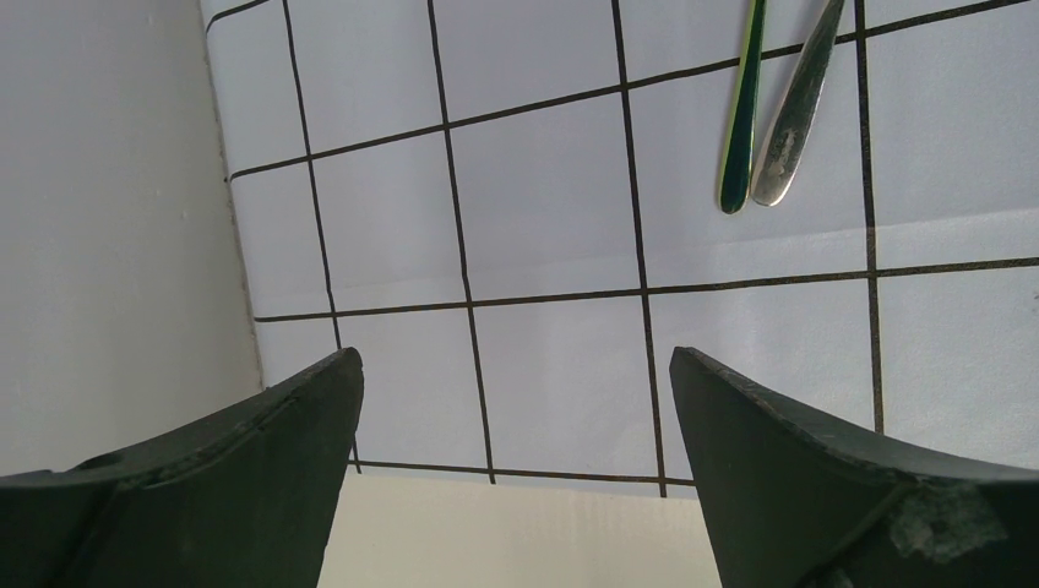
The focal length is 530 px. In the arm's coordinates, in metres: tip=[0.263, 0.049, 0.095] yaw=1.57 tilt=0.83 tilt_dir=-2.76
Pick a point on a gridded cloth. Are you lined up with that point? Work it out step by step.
Gridded cloth: pixel (550, 208)
Spot straight below the gripper: (594, 313)
Gap right in the image ≈ -0.019 m
Gap up in the image ≈ 0.045 m
Image right, in the arm's axes = (cos(yaw), sin(yaw)) = (cos(1.57), sin(1.57)) = (0.001, 1.000)
Image up, in the arm's axes = (-sin(yaw), cos(yaw)) = (-1.000, 0.001)
Move = gap right × image right + gap up × image up = -0.019 × (0.001, 1.000) + 0.045 × (-1.000, 0.001) = (-0.045, -0.019) m
New position = tip + move = (0.263, 0.049) + (-0.045, -0.019) = (0.218, 0.030) m
Length of the move = √((-0.045)² + (-0.019)²) = 0.049 m
Lined up (within 0.02 m)? 0.049 ≥ 0.02, so no
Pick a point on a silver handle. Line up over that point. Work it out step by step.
Silver handle: pixel (798, 109)
Spot straight below the gripper: (594, 313)
Gap right in the image ≈ 0.076 m
Gap up in the image ≈ 0.078 m
Image right, in the arm's axes = (cos(yaw), sin(yaw)) = (cos(1.57), sin(1.57)) = (0.001, 1.000)
Image up, in the arm's axes = (-sin(yaw), cos(yaw)) = (-1.000, 0.001)
Move = gap right × image right + gap up × image up = 0.076 × (0.001, 1.000) + 0.078 × (-1.000, 0.001) = (-0.078, 0.076) m
New position = tip + move = (0.263, 0.049) + (-0.078, 0.076) = (0.185, 0.125) m
Length of the move = √((-0.078)² + 0.076²) = 0.109 m
Lined up before the move (within 0.02 m)? 0.109 ≥ 0.02, so no
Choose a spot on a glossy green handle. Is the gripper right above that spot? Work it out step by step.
Glossy green handle: pixel (741, 109)
Spot straight below the gripper: (594, 313)
Gap right in the image ≈ 0.057 m
Gap up in the image ≈ 0.080 m
Image right, in the arm's axes = (cos(yaw), sin(yaw)) = (cos(1.57), sin(1.57)) = (0.001, 1.000)
Image up, in the arm's axes = (-sin(yaw), cos(yaw)) = (-1.000, 0.001)
Move = gap right × image right + gap up × image up = 0.057 × (0.001, 1.000) + 0.080 × (-1.000, 0.001) = (-0.080, 0.057) m
New position = tip + move = (0.263, 0.049) + (-0.080, 0.057) = (0.183, 0.106) m
Length of the move = √((-0.080)² + 0.057²) = 0.098 m
Lined up (within 0.02 m)? 0.098 ≥ 0.02, so no
